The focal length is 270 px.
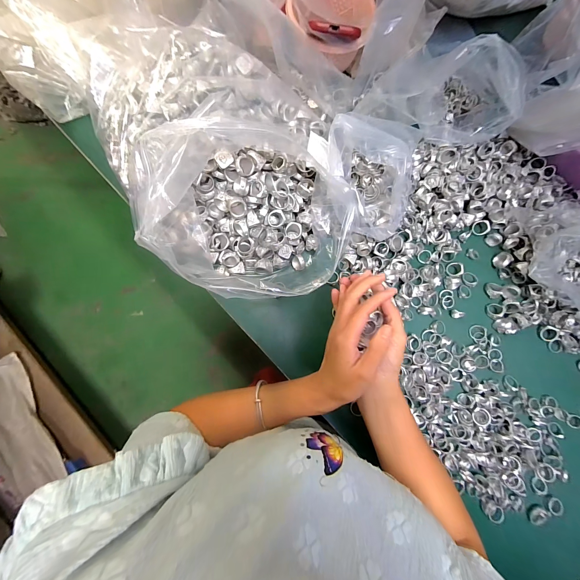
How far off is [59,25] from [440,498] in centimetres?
79.5

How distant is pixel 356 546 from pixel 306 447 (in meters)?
0.075

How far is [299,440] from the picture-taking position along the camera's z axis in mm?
263

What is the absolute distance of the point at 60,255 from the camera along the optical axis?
3.424ft

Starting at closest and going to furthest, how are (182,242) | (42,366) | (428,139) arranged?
(182,242), (428,139), (42,366)

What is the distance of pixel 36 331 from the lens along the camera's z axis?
1056mm

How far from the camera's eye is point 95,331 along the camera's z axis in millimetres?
1052

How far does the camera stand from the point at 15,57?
15.88 inches

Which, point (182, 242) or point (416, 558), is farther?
point (182, 242)

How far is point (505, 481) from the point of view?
41.1 cm

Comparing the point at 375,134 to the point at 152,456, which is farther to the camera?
the point at 375,134

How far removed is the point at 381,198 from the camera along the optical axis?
44.8 centimetres

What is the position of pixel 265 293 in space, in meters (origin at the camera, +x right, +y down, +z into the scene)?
(-0.036, 0.004, 0.398)

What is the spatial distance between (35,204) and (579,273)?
162.5 centimetres

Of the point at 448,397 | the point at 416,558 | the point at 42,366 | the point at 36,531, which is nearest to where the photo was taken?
the point at 36,531

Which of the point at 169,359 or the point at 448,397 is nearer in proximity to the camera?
the point at 448,397

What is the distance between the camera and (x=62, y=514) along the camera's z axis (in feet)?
0.554

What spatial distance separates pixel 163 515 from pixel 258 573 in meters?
0.072

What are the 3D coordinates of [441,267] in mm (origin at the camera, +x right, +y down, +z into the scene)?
(266, -39, 483)

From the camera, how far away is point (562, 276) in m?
0.438

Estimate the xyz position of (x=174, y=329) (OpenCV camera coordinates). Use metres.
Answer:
(-0.471, 0.160, 1.115)

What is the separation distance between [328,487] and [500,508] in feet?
1.202

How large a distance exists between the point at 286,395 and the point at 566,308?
0.516 meters
